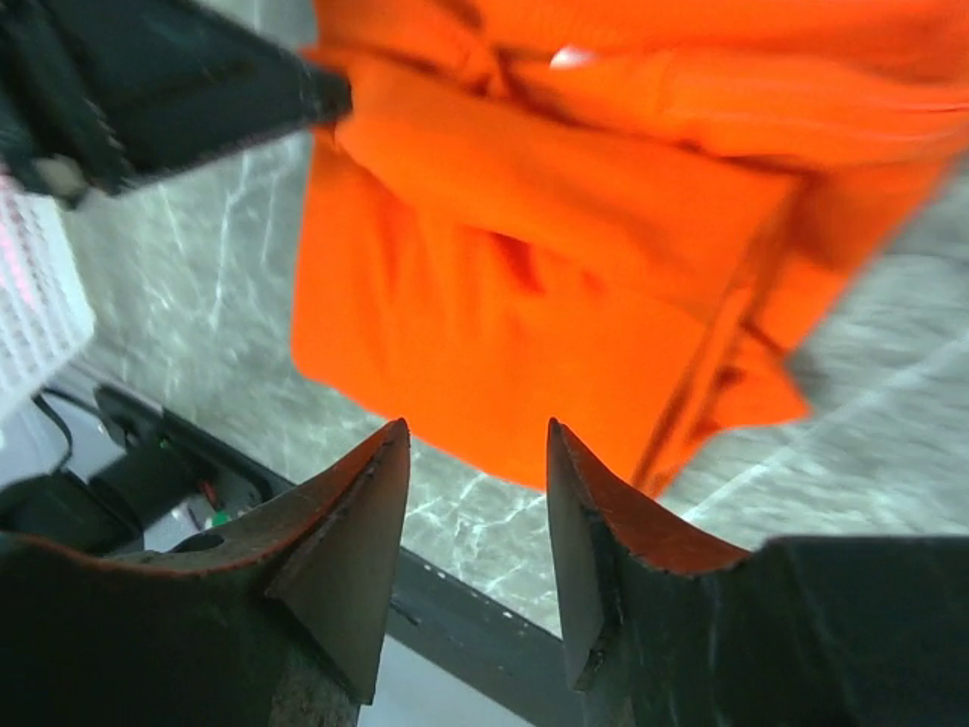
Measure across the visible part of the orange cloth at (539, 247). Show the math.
Real size ≈ 21.2 cm
Edges: (302, 247), (877, 247)
Size in the image = 877 − 302 = 575 px
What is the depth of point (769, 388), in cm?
21.1
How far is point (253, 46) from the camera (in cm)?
19.3
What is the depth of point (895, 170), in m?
0.17
